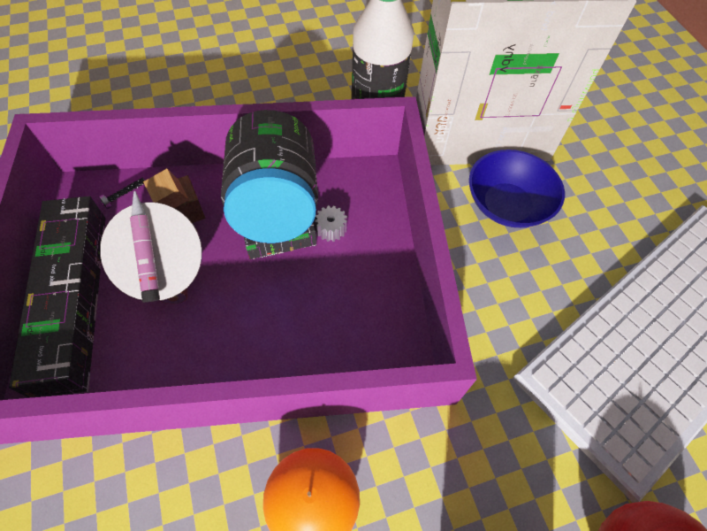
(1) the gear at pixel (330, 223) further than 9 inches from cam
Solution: yep
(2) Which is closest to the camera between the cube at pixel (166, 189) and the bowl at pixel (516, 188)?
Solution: cube
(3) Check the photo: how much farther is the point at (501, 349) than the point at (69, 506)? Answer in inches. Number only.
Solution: 2.9
